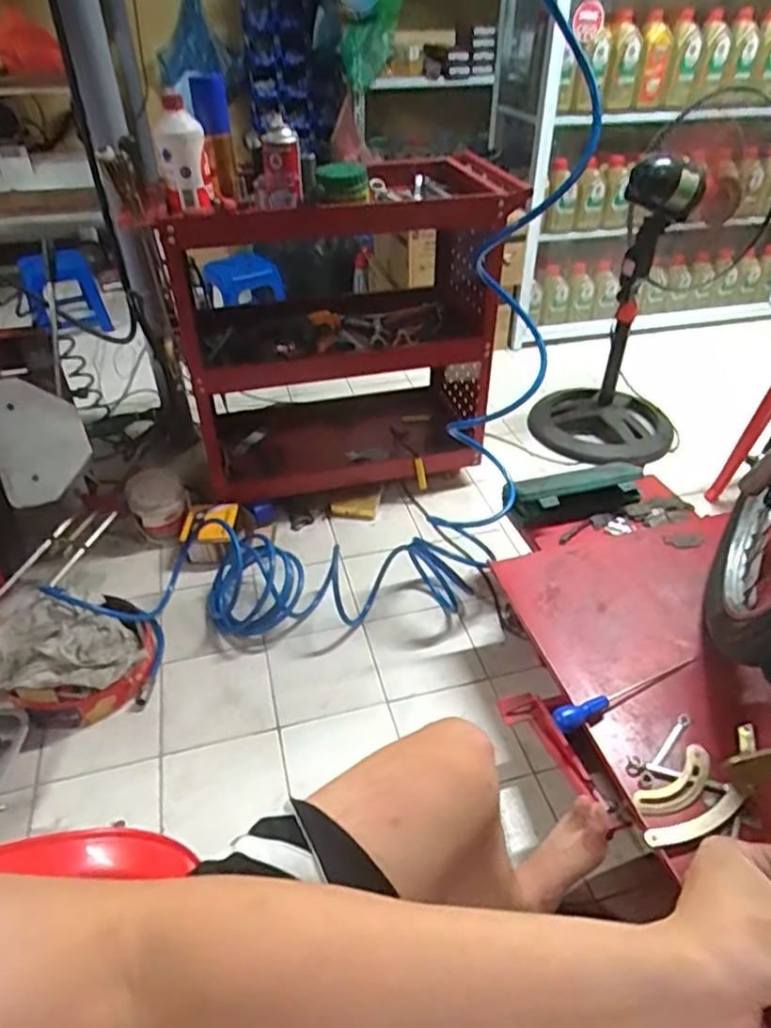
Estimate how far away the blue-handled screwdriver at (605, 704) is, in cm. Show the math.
Opposite edges: (553, 721), (697, 660)
Actual span across the line of sight: about 23.3 cm
Apparent span = sqrt((697 - 553)^2 + (721 - 660)^2) = 156 px
Focal length: about 650 px
Depth = focal length * actual span / apparent span = 650 * 23.3 / 156 = 97.1 cm
